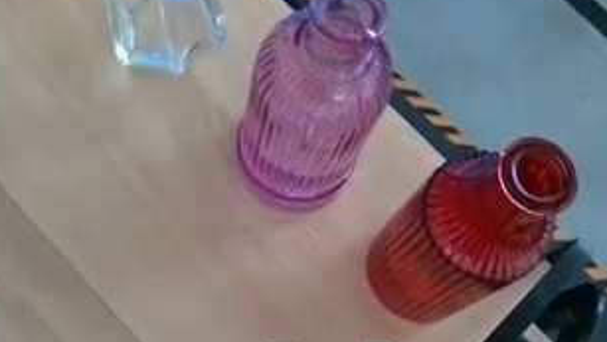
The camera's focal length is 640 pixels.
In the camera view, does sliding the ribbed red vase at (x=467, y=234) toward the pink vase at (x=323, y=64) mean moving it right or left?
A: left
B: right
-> A
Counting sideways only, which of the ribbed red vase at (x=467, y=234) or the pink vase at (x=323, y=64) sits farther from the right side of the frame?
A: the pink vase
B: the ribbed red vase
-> A
